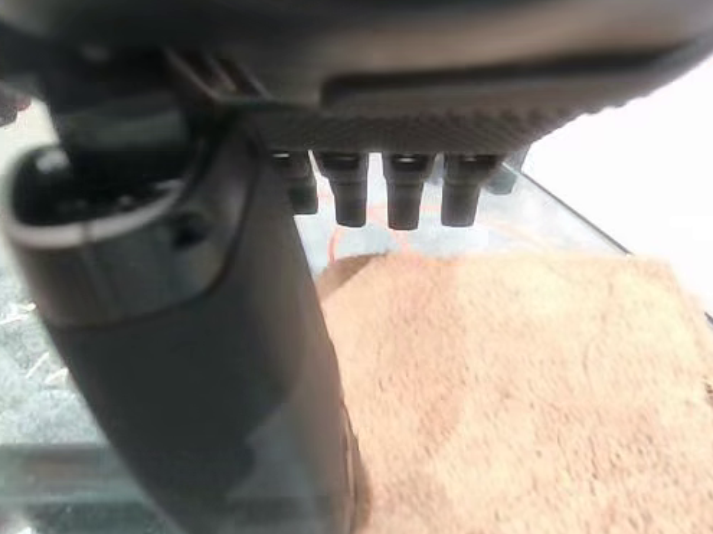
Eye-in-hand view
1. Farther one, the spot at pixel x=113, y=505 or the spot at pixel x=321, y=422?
That would be the spot at pixel x=113, y=505.
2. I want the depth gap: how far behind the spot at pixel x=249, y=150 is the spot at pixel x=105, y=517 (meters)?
Approximately 0.089 m.
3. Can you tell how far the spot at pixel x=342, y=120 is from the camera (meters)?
That's 0.068 m.
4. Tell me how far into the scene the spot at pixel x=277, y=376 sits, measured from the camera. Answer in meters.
0.068 m.
